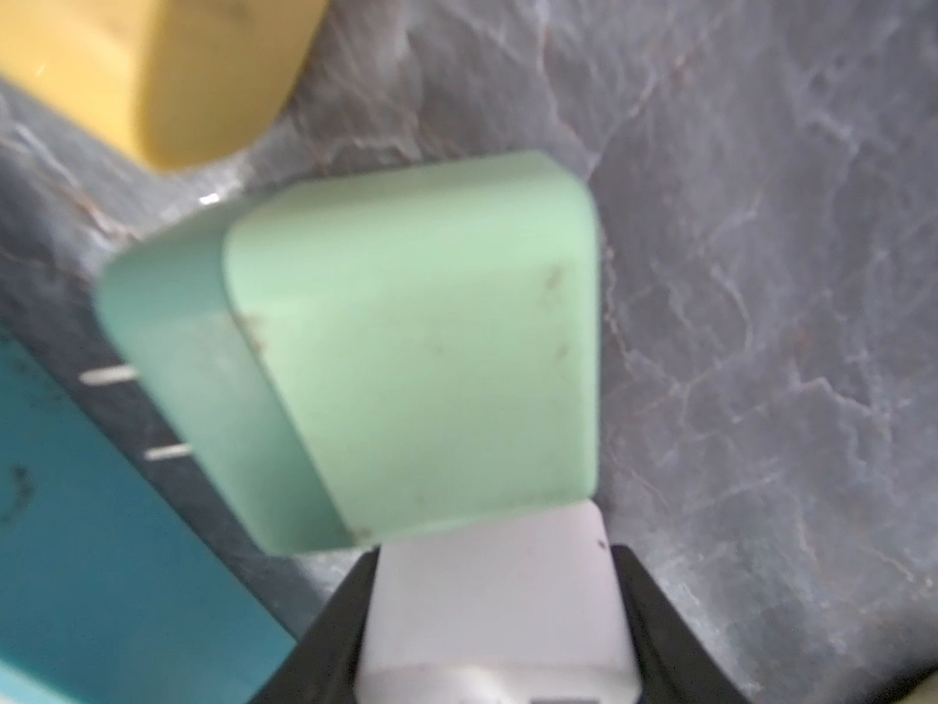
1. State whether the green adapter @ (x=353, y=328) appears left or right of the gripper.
Hmm, left.
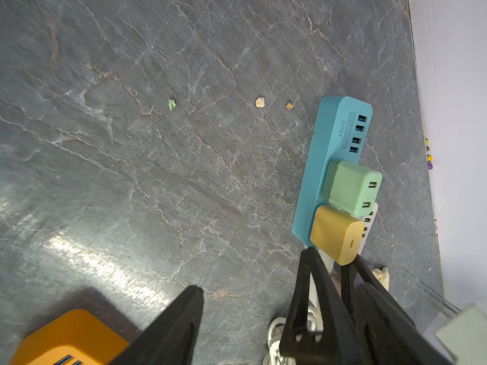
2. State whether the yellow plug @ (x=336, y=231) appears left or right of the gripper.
Hmm, right.
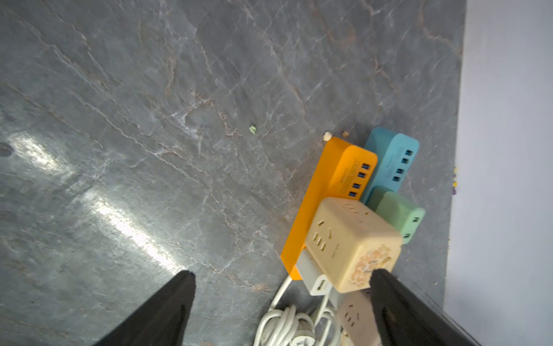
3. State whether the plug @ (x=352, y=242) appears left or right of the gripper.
Hmm, right.
